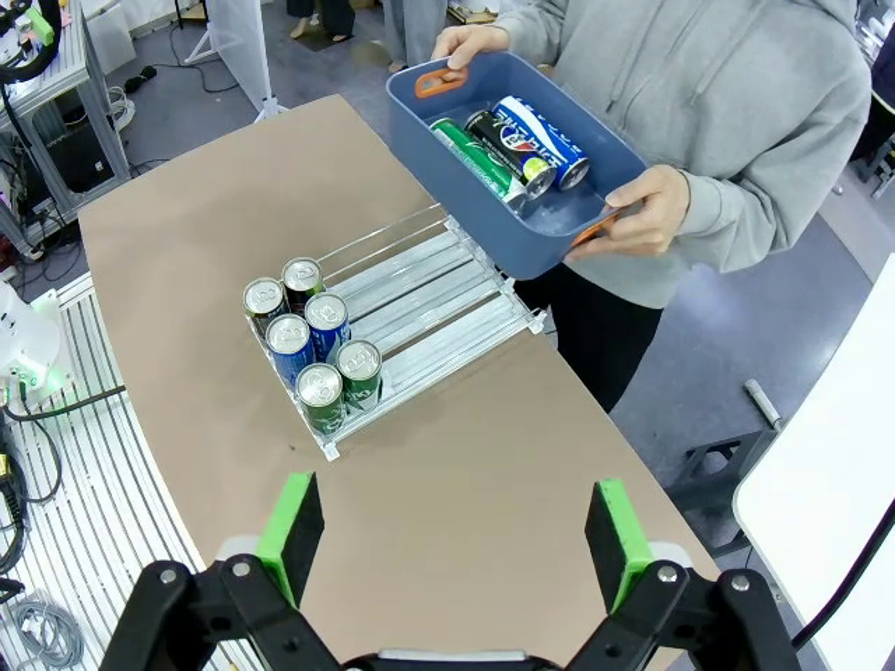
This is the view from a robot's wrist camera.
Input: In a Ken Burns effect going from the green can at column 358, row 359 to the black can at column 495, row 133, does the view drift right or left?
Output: right
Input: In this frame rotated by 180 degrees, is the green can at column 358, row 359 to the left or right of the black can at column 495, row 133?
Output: right
